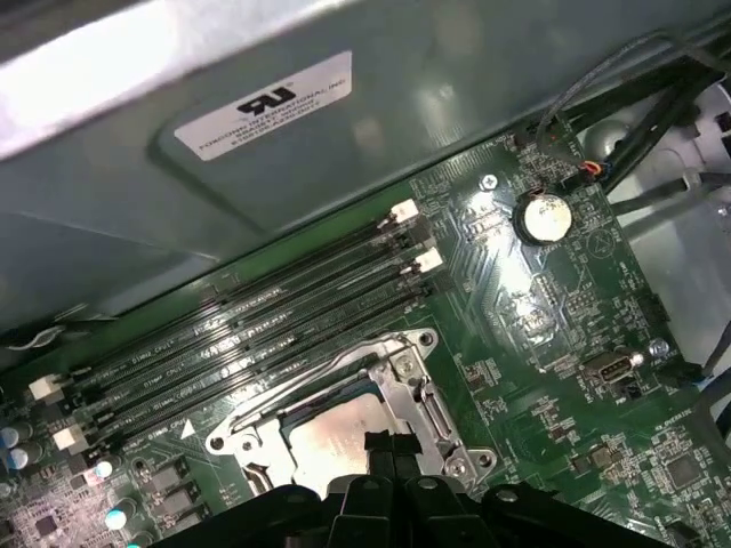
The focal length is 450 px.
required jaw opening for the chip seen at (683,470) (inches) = 0.5
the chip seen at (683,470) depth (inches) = 7.6
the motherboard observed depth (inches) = 7.5
